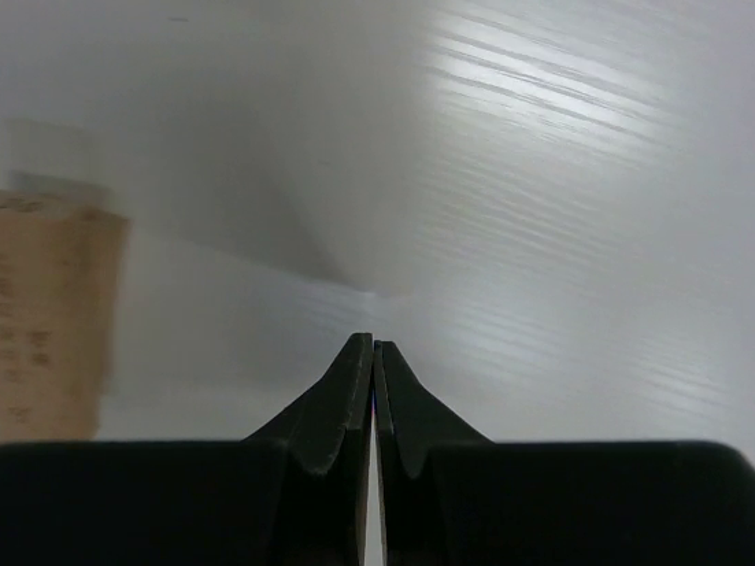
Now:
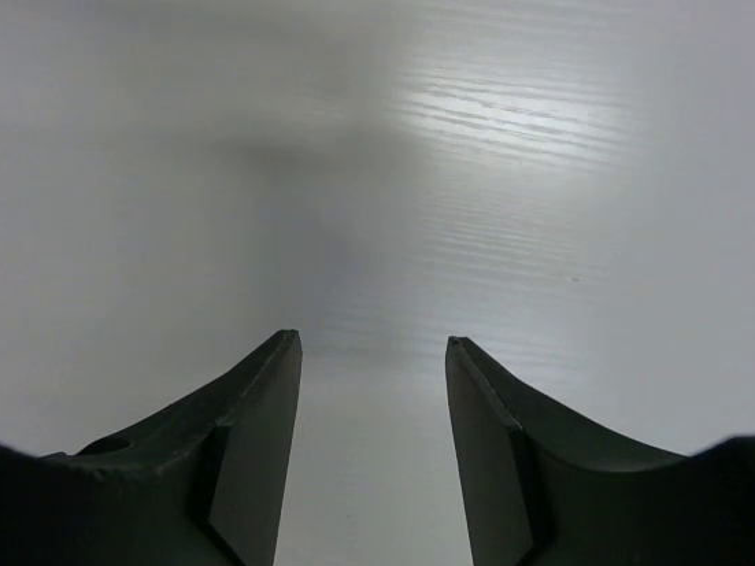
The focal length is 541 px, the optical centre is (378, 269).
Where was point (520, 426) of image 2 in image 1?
on the gripper
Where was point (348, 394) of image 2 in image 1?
hidden
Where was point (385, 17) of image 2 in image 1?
out of view
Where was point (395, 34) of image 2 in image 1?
out of view
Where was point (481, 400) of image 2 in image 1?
on the gripper
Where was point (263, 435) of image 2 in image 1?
on the gripper
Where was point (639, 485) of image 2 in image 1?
on the gripper
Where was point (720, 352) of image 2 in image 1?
out of view
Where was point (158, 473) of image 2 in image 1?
on the gripper
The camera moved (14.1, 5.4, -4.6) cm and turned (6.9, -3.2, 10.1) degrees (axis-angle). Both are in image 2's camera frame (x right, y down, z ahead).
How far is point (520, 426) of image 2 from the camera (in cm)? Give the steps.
Same point in image 1: it moves with the camera, so can't triangulate
Estimated depth ~ 8.2 cm
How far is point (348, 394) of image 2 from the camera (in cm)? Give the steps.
Same point in image 1: hidden, so can't triangulate
Estimated depth ~ 24.0 cm
